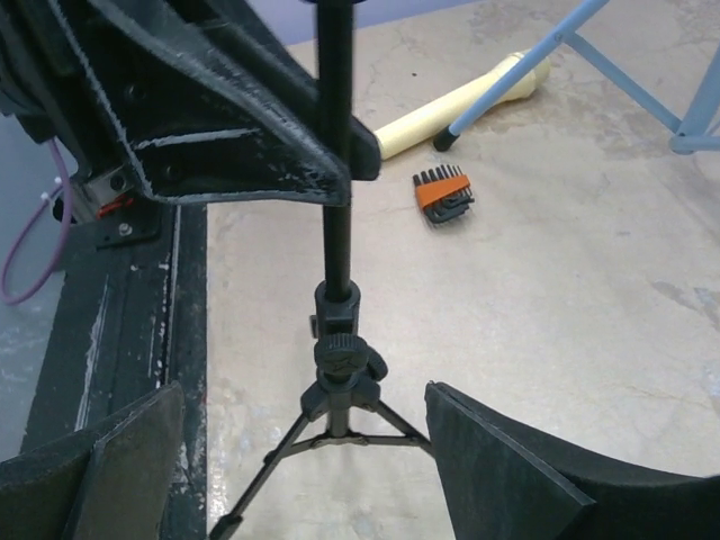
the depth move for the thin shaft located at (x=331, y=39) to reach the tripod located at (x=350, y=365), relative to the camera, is farther
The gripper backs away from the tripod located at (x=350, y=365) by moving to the left.
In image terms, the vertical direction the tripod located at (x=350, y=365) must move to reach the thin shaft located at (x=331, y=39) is up.
